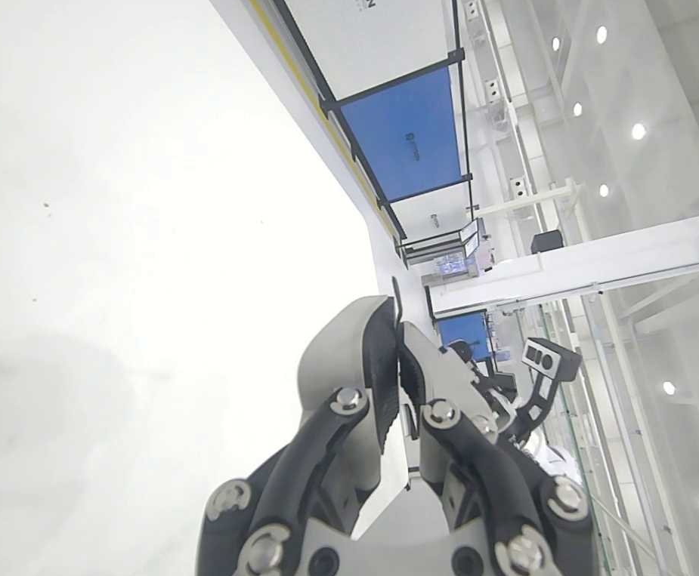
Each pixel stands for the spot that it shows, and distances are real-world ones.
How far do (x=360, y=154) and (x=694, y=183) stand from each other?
2.883 m

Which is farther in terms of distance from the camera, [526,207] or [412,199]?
[526,207]

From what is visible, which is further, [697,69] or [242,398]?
[697,69]

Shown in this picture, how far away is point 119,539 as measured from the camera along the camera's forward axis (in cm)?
18.3

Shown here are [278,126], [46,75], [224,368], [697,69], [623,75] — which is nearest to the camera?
[46,75]

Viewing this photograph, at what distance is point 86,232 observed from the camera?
0.667 ft

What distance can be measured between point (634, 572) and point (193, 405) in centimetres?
581.2

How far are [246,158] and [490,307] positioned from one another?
10.565 ft

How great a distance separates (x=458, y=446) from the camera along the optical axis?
0.072 metres

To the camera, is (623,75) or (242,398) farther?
(623,75)

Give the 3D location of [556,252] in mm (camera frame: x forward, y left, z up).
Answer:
(2708, -1801, 302)

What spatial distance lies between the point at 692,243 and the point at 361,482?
3.308m

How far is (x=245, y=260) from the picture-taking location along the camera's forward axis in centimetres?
33.3

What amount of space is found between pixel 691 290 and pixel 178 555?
4219 mm

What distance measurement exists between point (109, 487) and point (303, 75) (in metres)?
1.879

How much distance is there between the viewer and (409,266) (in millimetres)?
3440

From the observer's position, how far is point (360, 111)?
1.923 meters

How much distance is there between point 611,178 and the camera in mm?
3529

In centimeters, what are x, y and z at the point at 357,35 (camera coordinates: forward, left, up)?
(158.7, -5.5, 113.1)

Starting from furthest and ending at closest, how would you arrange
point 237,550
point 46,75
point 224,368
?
point 224,368 > point 46,75 > point 237,550

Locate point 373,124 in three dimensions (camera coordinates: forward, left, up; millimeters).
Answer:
(1996, -161, 943)

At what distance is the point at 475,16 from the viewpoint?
408.1cm

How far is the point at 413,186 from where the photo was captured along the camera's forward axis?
248.5 centimetres
